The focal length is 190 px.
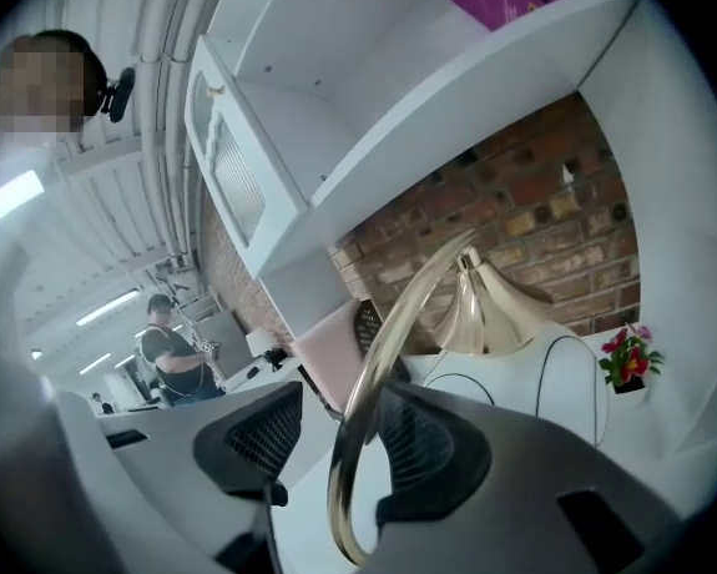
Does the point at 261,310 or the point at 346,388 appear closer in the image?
the point at 346,388

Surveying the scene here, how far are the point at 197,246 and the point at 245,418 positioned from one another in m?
3.480

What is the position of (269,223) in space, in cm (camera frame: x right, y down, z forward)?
(-13.9, -10.1, 27.0)

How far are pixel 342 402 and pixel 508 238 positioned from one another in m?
0.540

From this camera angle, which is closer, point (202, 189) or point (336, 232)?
point (336, 232)

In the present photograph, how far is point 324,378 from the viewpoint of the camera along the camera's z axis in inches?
16.04

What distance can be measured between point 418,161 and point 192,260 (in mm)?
3608

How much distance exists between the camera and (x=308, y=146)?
258 mm

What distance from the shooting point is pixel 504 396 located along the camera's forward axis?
1.135 feet

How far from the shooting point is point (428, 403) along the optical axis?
65 mm

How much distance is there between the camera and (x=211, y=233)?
161.1 cm

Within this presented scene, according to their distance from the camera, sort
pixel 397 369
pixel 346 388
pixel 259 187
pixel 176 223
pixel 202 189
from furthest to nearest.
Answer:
pixel 176 223
pixel 202 189
pixel 397 369
pixel 346 388
pixel 259 187

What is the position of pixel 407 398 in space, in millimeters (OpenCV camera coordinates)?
(21, 47, 72)

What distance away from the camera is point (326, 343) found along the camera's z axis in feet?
1.430

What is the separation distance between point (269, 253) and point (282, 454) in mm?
311

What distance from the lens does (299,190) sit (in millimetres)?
224

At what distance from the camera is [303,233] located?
0.999 ft
